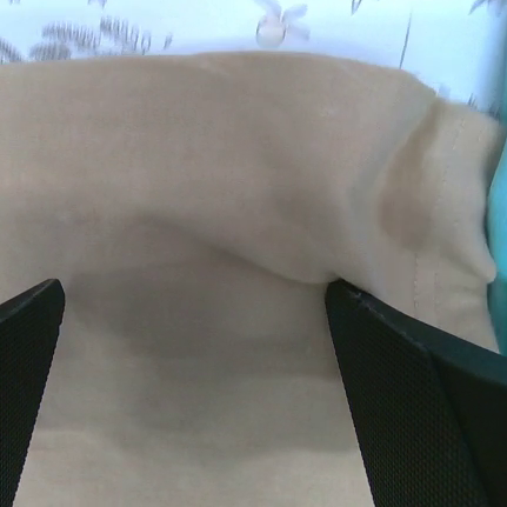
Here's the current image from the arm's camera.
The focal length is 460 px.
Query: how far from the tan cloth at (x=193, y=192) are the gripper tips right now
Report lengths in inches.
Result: 1.3
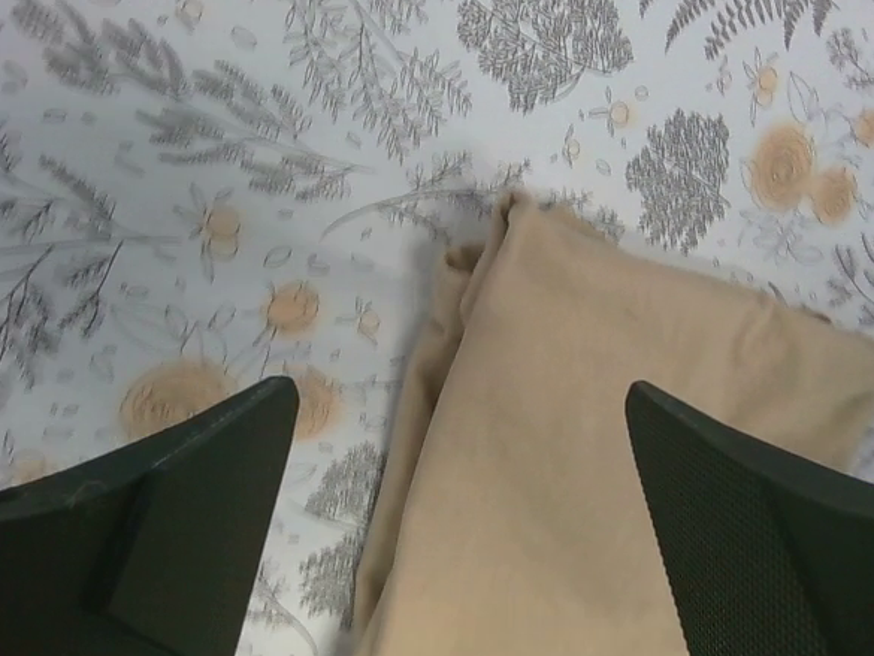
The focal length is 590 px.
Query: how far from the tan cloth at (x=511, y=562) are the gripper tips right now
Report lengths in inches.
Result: 5.2
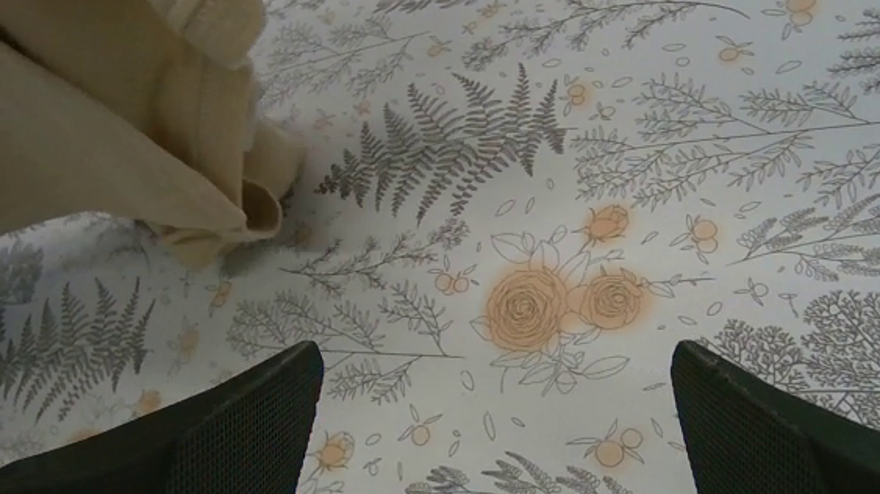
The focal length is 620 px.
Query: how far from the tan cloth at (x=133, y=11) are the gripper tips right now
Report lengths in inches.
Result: 8.6
